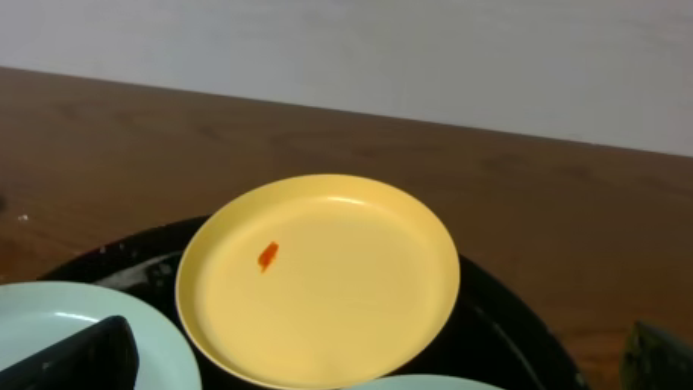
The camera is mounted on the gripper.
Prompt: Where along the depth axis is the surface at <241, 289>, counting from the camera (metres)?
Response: 0.335 metres

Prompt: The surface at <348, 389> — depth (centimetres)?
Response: 25.5 centimetres

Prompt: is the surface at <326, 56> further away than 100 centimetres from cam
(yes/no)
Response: no

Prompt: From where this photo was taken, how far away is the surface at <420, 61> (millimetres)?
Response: 573 millimetres

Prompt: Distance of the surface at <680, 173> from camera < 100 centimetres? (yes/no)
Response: yes

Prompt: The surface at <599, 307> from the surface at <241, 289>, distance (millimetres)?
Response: 252 millimetres

